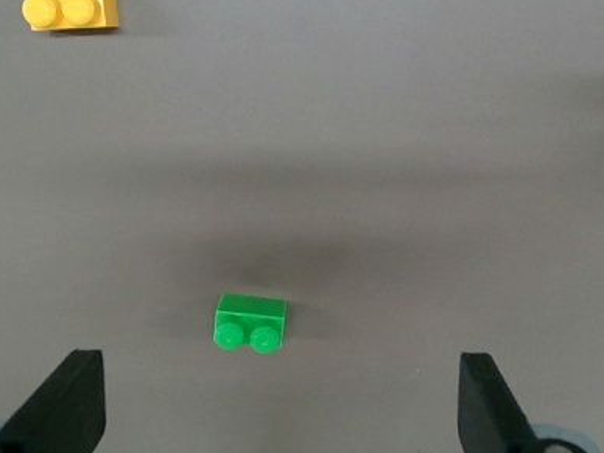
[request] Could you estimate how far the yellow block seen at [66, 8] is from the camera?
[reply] Its depth is about 48.4 centimeters.
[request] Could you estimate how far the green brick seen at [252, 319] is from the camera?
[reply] Its depth is about 55.4 centimeters.
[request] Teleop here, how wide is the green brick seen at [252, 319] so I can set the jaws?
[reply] Probably around 4.5 centimeters.
